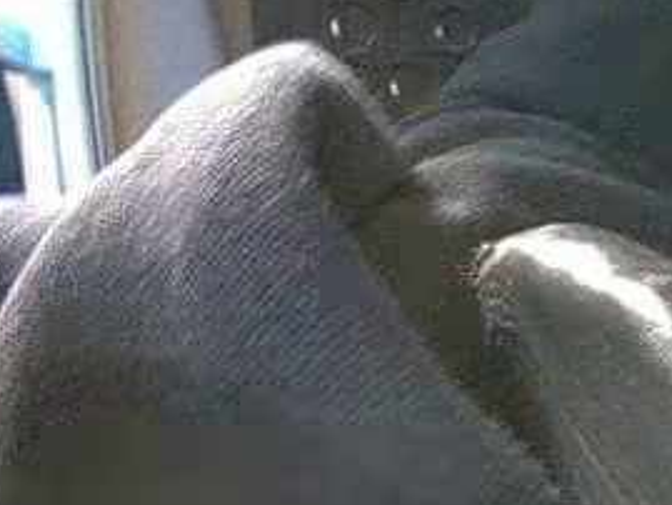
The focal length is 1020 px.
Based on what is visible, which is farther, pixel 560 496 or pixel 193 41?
pixel 193 41

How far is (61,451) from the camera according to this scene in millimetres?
95

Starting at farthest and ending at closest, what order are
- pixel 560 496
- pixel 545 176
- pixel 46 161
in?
pixel 46 161
pixel 545 176
pixel 560 496

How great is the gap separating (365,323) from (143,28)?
0.650 feet

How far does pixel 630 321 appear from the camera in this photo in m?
0.085

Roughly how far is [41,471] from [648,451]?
5.4 centimetres

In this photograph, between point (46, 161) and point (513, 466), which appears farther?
point (46, 161)

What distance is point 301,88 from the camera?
10.5cm

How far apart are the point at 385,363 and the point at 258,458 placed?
0.048ft

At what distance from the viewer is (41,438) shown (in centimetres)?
9.5

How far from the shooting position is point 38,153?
27.4 centimetres

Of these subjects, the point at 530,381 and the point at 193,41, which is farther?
the point at 193,41

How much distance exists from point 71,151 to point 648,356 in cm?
21.3

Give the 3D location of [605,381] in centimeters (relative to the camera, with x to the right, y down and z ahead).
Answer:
(2.2, 1.1, 8.7)

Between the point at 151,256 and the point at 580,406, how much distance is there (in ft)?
0.137

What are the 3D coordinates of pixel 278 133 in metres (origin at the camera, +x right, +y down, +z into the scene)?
(-0.006, -0.012, 0.101)

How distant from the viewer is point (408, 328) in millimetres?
96

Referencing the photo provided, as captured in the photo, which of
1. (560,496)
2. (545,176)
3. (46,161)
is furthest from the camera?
(46,161)

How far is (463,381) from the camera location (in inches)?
4.14

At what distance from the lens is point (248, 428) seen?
0.308 ft

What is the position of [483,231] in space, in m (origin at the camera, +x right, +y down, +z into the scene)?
(0.016, -0.002, 0.117)

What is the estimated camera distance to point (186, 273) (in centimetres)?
9.8
